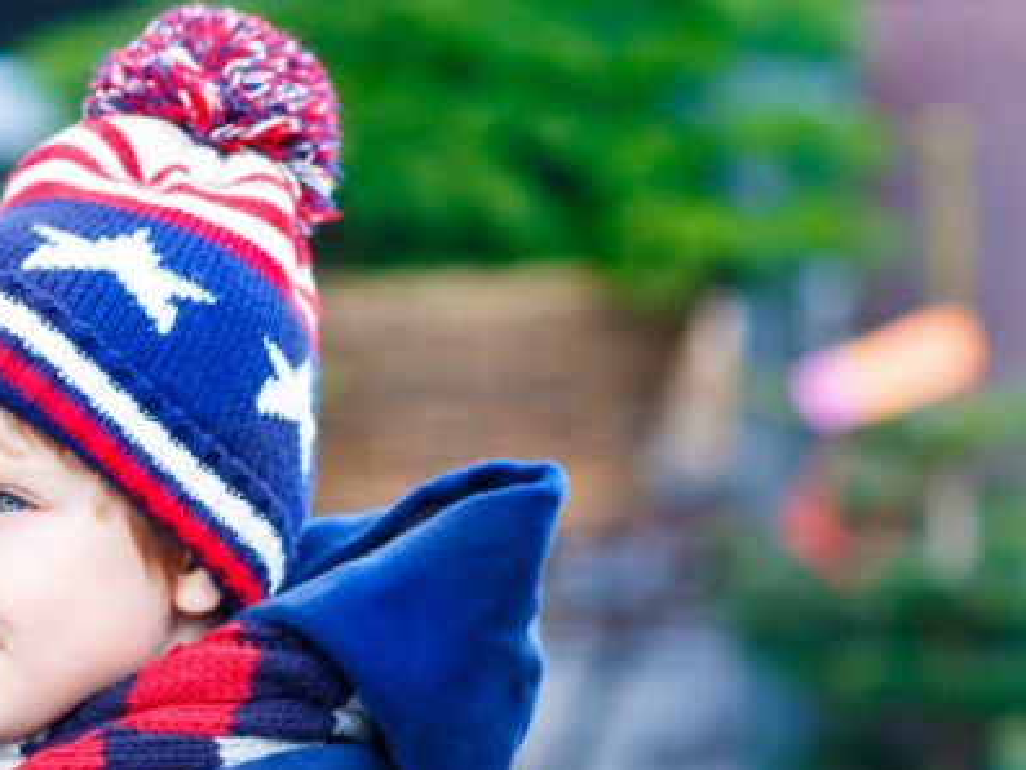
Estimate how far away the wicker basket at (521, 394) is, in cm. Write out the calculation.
Opposite edges: (321, 394), (661, 394)
True size ≈ 25.0 cm
Apparent size = 661 - 321 = 340 px
Focal length ≈ 4690 px
Distance = focal length * true size / apparent size = 4690 * 25.0 / 340 = 344.9 cm
